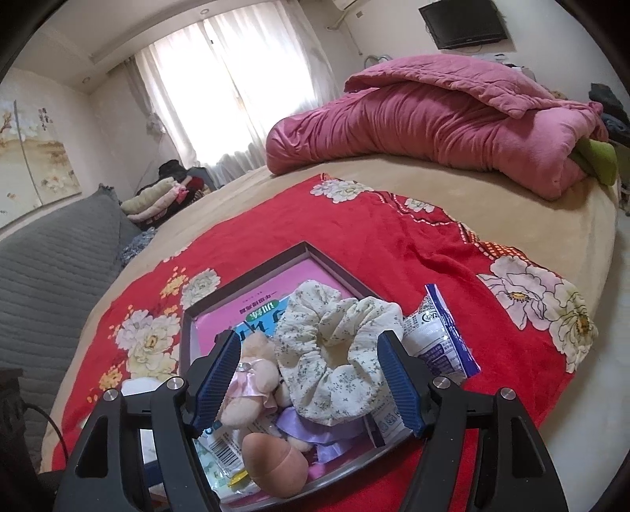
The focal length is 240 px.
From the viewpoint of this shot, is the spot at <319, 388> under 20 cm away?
Yes
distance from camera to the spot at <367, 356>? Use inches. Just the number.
5.2
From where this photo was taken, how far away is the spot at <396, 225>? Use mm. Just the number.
351
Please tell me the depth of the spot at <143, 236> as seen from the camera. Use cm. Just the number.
134.7
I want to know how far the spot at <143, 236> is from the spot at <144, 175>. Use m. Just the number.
1.423
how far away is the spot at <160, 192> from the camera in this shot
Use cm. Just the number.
159.0
